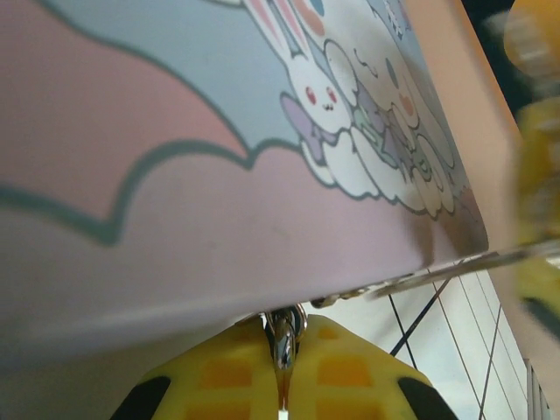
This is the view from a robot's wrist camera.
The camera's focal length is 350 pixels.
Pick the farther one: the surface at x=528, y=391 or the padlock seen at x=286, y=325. surface at x=528, y=391
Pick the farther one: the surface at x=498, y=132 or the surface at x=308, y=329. surface at x=498, y=132
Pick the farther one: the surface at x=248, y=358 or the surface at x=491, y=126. surface at x=491, y=126
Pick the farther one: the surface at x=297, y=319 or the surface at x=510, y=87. surface at x=510, y=87
